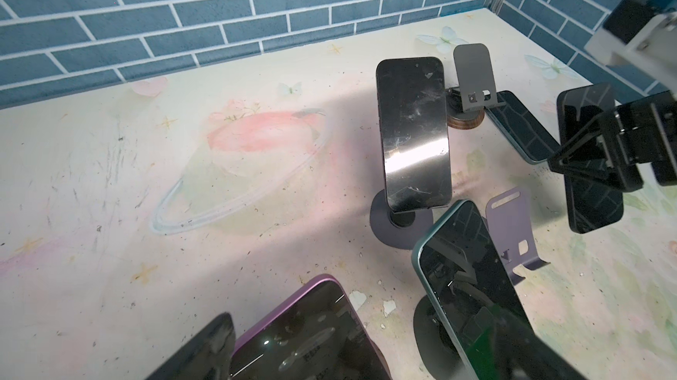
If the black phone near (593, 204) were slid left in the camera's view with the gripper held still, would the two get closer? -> Yes.
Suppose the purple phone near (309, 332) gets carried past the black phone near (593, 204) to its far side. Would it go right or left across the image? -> Right.
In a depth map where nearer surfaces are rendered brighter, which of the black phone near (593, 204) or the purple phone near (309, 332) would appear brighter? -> The purple phone.
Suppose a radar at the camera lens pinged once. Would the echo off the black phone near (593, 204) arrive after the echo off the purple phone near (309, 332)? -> Yes.
